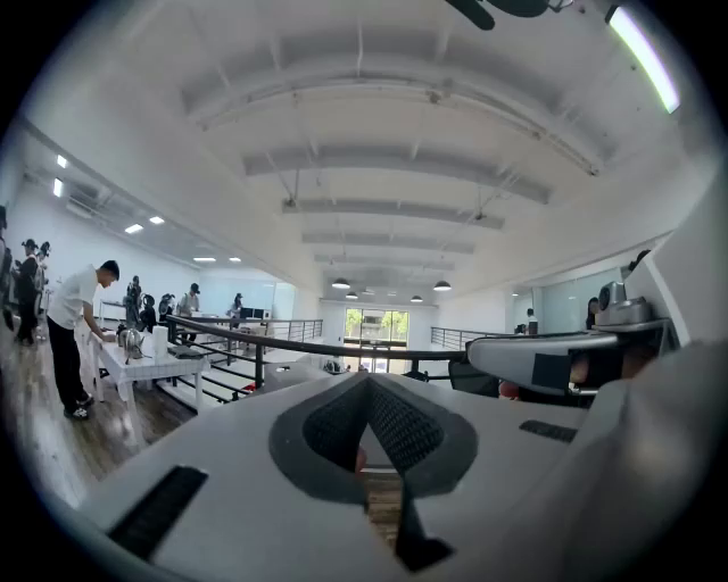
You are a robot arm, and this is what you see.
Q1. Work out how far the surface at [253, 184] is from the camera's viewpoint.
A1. 2.57 m

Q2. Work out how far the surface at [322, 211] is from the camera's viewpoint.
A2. 3.73 m

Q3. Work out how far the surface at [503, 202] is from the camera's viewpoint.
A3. 2.84 m

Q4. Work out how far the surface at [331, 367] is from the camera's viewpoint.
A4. 8.20 m

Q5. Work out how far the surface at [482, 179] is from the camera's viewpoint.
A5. 2.24 m

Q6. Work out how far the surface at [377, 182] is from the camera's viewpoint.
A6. 2.98 m

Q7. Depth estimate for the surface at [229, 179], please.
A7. 2.05 m

